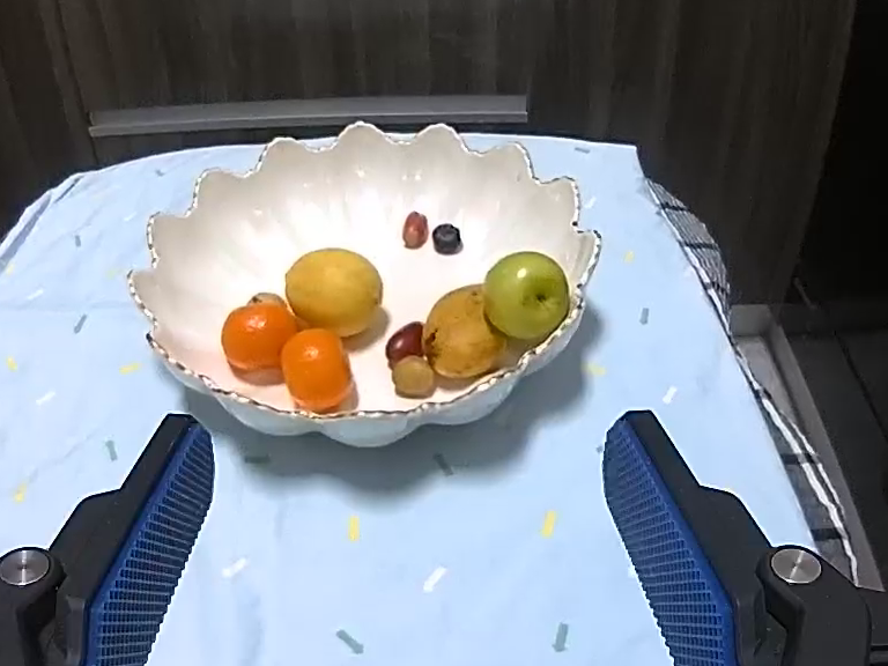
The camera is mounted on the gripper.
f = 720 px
- To guide a person at the camera from the lemon to the green apple, do I say go right or left?
- right
- If the green apple slid into the lemon, which way would the lemon get knocked from the camera's view, right or left?
- left
